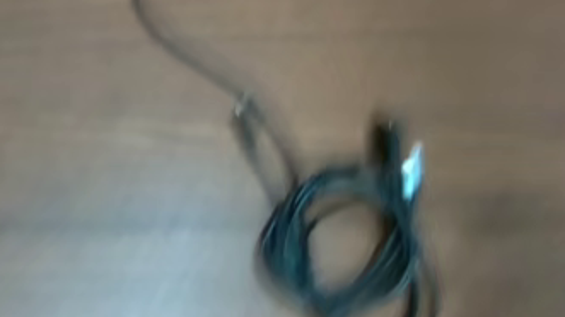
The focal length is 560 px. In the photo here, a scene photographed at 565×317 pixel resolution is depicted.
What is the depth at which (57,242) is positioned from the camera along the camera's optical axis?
31.7 centimetres

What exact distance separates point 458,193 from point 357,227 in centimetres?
10.2

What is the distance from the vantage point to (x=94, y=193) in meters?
0.340

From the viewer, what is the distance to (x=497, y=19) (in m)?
0.579

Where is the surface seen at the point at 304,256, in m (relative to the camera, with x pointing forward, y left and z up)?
(0.375, -0.014, -0.066)

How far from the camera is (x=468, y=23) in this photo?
0.559 meters

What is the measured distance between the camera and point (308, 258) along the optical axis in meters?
0.378

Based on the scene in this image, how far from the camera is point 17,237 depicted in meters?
0.309

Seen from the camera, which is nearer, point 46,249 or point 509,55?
point 46,249

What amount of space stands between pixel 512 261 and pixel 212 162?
0.811 ft

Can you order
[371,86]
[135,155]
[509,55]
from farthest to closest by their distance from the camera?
1. [509,55]
2. [371,86]
3. [135,155]

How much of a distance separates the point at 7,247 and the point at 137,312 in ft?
0.278

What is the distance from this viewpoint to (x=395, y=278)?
39.5 centimetres

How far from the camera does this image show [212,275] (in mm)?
347

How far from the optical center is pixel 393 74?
489 mm

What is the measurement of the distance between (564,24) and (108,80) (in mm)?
485

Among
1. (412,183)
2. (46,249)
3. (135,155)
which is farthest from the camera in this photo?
(412,183)

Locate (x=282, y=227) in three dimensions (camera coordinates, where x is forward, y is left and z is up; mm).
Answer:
(376, 1, -47)

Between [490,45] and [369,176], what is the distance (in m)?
0.219

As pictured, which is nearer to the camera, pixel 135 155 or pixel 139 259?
pixel 139 259

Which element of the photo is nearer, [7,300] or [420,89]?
[7,300]

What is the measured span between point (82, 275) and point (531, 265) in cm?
34.1

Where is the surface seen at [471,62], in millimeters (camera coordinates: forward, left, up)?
(535, -171, 88)
